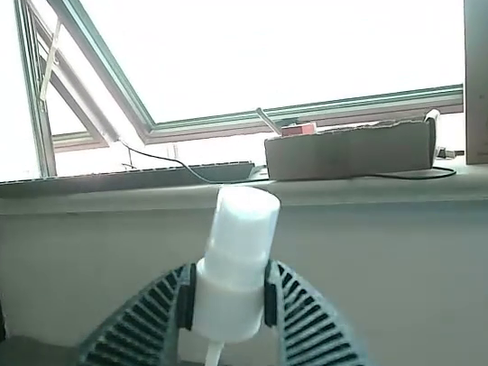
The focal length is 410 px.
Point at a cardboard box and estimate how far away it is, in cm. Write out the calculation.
Position in the image: (393, 146)
Opposite edges: (267, 160), (435, 141)
Size in the image = sqrt((435 - 267)^2 + (160 - 141)^2) = 169 px
Actual size: about 17.2 cm
Distance = focal length * actual size / size in the image = 410 * 17.2 / 169 = 41.7 cm
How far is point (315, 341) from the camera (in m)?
0.09
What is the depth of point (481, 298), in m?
0.45
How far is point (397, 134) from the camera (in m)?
0.40
